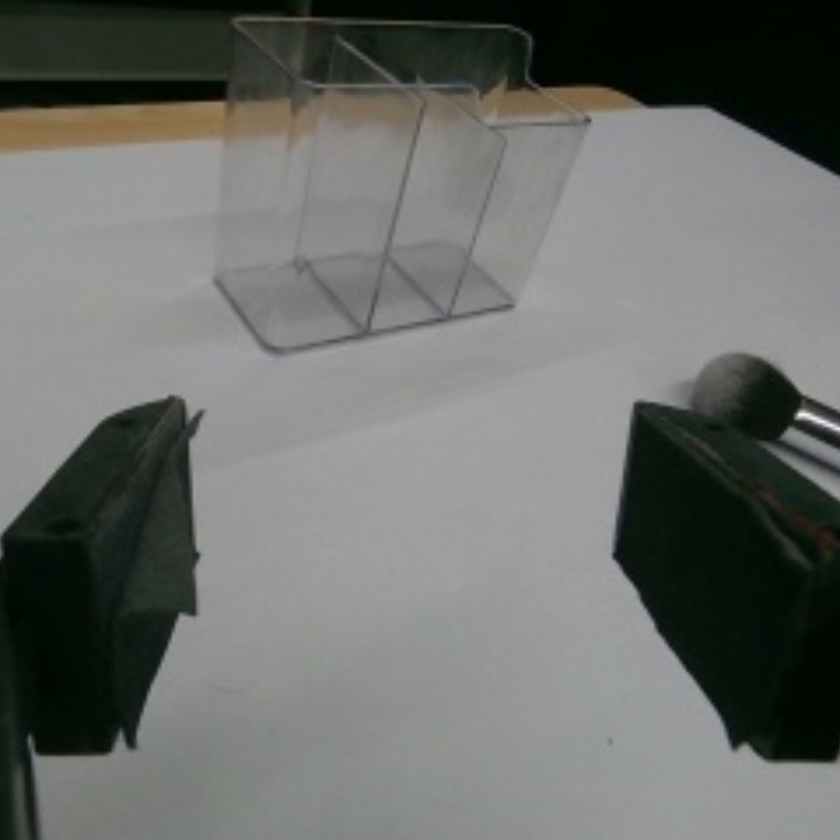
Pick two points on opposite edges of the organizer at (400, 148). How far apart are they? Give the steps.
Physical size ≈ 13.2 cm
Edge pixels: (222, 180), (557, 193)
Apparent size = √((557 - 222)² + (193 - 180)²) = 335 px
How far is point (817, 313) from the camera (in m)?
0.396
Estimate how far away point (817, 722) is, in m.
0.071
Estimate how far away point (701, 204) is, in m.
0.477
